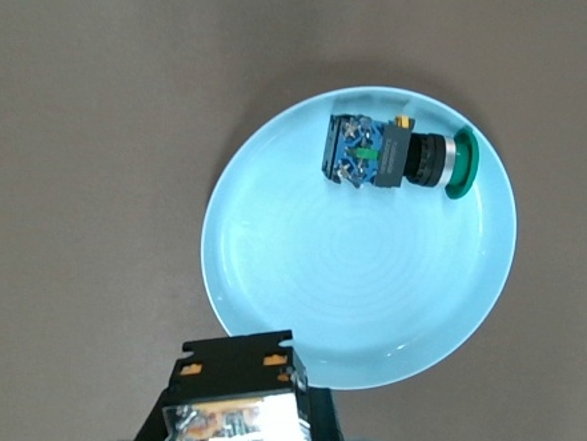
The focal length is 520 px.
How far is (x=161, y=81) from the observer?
10.77 inches

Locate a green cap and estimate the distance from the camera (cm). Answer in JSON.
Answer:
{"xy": [463, 163], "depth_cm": 27.7}

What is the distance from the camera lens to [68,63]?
0.265 meters

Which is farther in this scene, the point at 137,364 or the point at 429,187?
the point at 137,364

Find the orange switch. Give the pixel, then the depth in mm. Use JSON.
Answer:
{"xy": [233, 428], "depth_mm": 140}

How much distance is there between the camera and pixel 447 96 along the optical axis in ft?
0.967

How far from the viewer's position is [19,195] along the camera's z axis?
0.283 metres

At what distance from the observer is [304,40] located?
0.905 ft

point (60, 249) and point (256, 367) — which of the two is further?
point (60, 249)

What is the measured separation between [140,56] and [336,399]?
248 mm

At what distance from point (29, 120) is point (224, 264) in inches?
5.21

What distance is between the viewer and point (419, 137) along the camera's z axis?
0.276 meters

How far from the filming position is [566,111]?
12.02 inches

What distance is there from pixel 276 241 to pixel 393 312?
3.60 inches

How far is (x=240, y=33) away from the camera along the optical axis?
27.1 centimetres

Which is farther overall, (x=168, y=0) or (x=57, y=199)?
(x=57, y=199)

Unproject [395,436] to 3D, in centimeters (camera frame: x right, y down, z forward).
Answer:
(7.2, 15.2, 36.4)

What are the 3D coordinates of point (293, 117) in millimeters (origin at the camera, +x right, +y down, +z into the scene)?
(0, -55, 276)

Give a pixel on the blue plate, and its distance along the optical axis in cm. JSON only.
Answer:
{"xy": [356, 295], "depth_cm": 32.5}

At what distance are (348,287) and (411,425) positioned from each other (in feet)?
0.396
